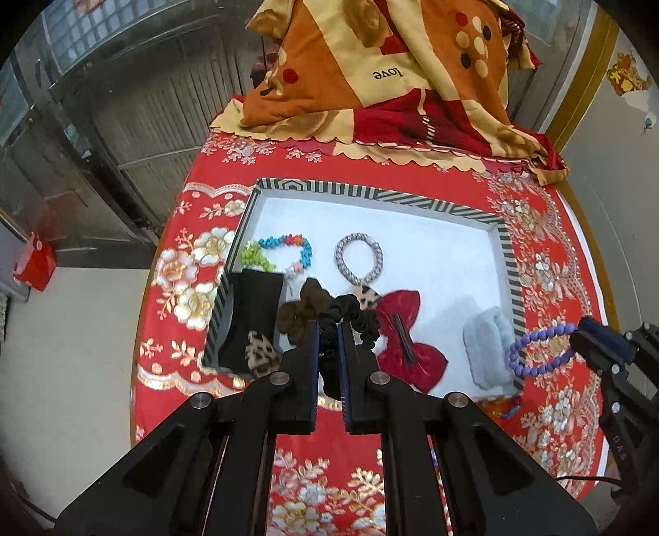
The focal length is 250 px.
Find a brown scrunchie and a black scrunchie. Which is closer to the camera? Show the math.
Brown scrunchie: pixel (293, 315), depth ≈ 21.4 cm
Black scrunchie: pixel (344, 308), depth ≈ 13.1 cm
Comparison: 13.1 < 21.4
Closer to the camera: black scrunchie
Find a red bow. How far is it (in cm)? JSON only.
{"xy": [417, 363], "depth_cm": 22.3}
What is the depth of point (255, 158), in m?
0.364
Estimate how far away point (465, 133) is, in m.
0.386
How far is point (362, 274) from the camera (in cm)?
27.8
